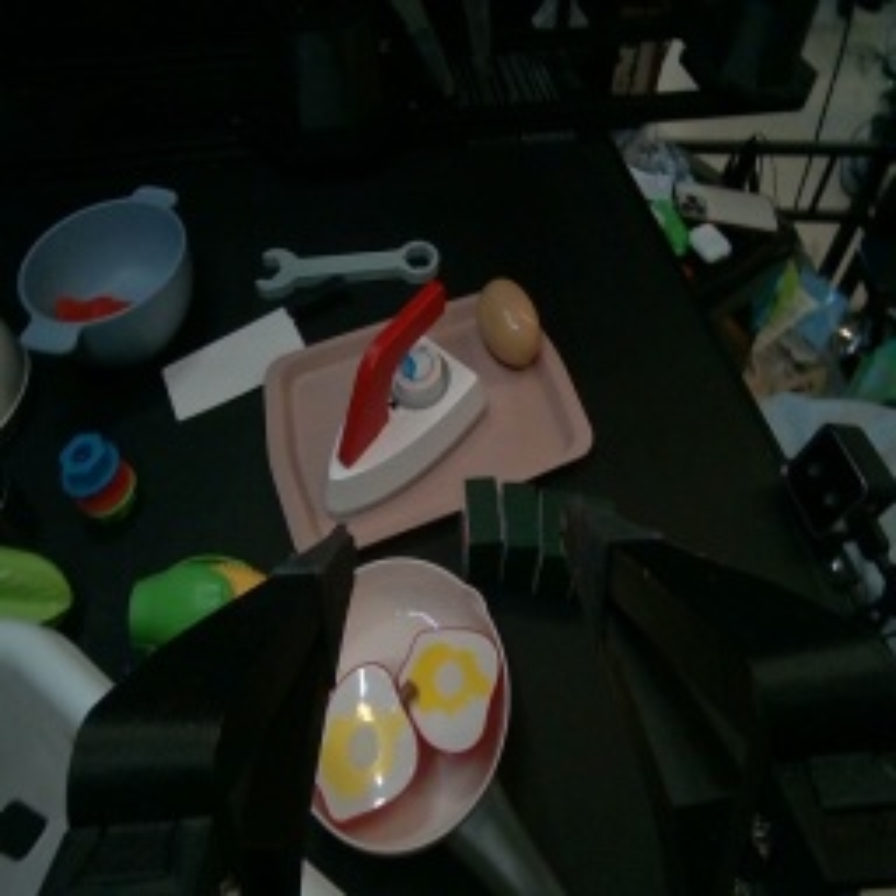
Reading the photo as a north-up map, which of the iron or the black block @ 526,537 would you reach first when walking in from its southern edge?
The black block.

A mislabeled point sits on the white card @ 239,362 although it was supposed to mark the iron. Is the mistake an offset to the right or left?
Left.

The white card @ 239,362 should sit in the middle of the final image. Trimming is not allowed, only adding canvas: which side, left or right?
Left.

Suppose I mirror this picture across its horizontal axis. Would the blue bowl @ 103,271 then appear on the right or left?
Left.

Someone sees this photo reflected in a mirror. Which half, right or left, should they look at to find the blue bowl @ 103,271?
Right.

